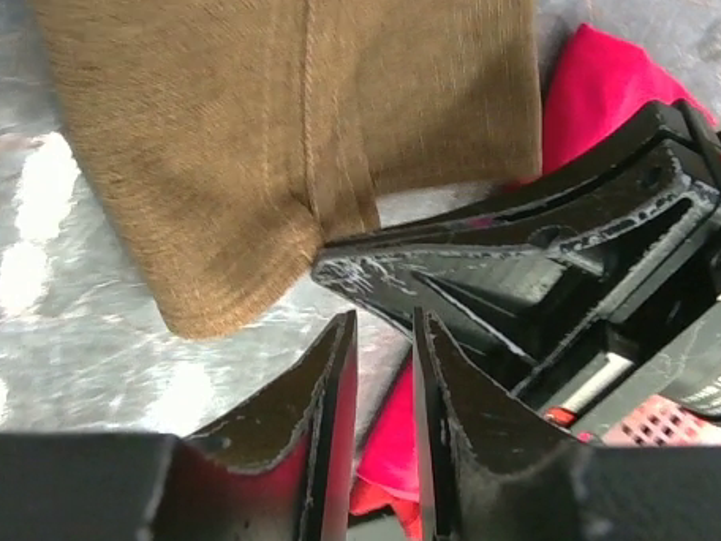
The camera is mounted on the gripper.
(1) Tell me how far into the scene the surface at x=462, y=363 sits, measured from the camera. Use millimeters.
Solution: 109 millimeters.
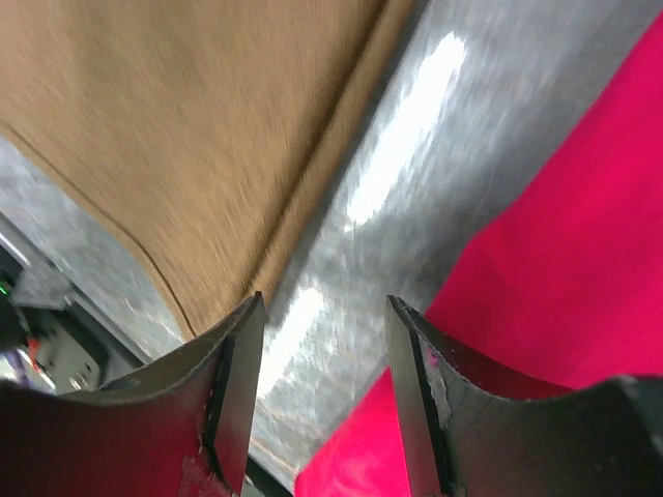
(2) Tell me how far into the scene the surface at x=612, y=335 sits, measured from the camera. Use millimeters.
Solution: 98 millimeters.
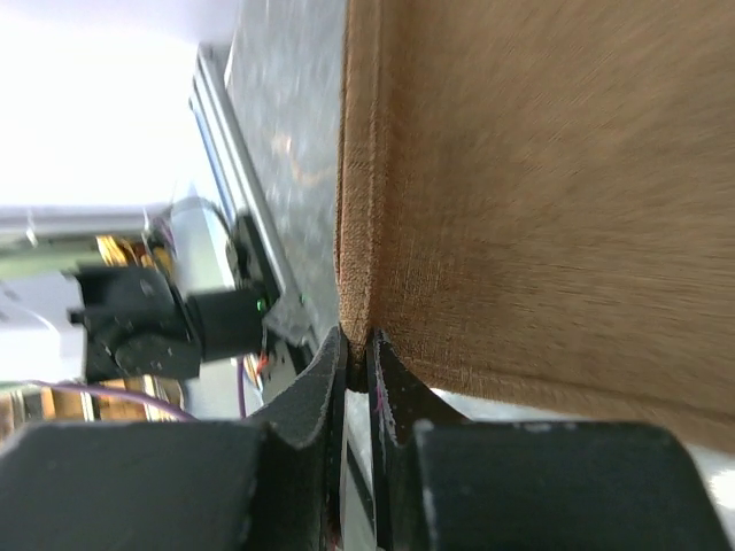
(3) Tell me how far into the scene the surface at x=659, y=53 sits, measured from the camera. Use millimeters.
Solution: 134 millimeters.
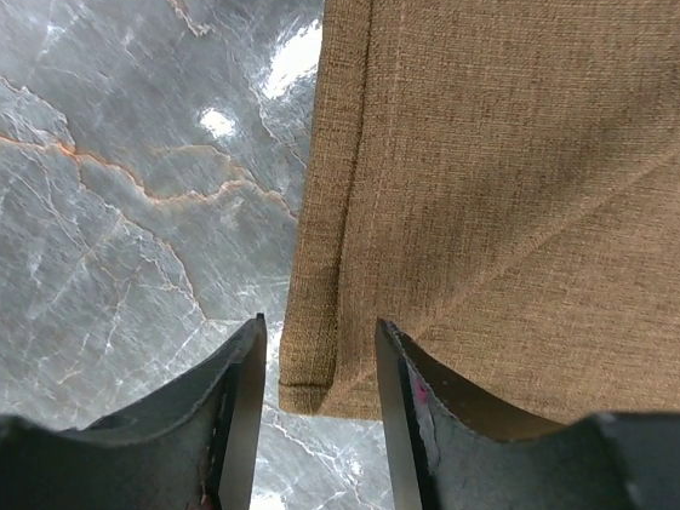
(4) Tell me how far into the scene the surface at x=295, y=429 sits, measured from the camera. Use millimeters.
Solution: 202 millimeters.
